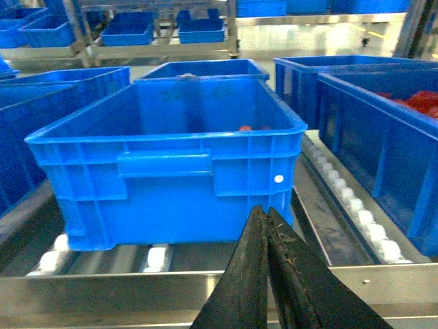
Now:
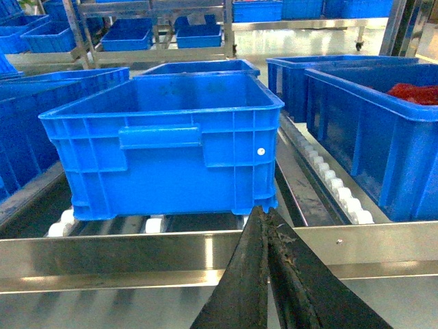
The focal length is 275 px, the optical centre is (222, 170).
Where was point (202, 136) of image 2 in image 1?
[213, 162]
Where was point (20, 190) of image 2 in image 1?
[10, 212]
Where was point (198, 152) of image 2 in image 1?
[207, 180]
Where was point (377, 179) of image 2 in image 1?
[403, 204]
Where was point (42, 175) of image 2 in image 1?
[34, 191]
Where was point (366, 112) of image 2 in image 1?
[393, 131]
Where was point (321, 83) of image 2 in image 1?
[338, 91]
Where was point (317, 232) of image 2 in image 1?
[342, 271]
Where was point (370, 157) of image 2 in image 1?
[397, 181]
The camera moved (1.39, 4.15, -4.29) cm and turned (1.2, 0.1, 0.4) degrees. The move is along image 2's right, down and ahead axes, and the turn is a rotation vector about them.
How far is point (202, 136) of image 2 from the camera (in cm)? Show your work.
Same point in image 1: (213, 162)
Lens distortion: small
Corrected for the turn = (213, 162) rotated by (-1.2, -0.1, -0.4) degrees = (212, 168)
Parallax in y = 168 - 136 = 32 px
Pixels from centre = 168 - 170 = -2 px
Depth = (focal length * move down - pixels from centre * move ahead) / parallax = (275 * 4.15 - (-2) * (-4.29)) / 32 = (1141.25 - 8.58) / 32 = 1132.67 / 32 = 35.4 cm
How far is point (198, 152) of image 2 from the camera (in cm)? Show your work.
Same point in image 1: (207, 180)
Lens distortion: small
Corrected for the turn = (207, 180) rotated by (-1.2, -0.1, -0.4) degrees = (207, 186)
Parallax in y = 186 - 152 = 34 px
Pixels from centre = 186 - 170 = 16 px
Depth = (focal length * move down - pixels from centre * move ahead) / parallax = (275 * 4.15 - 16 * (-4.29)) / 34 = (1141.25 - (-68.64)) / 34 = 1209.89 / 34 = 35.6 cm
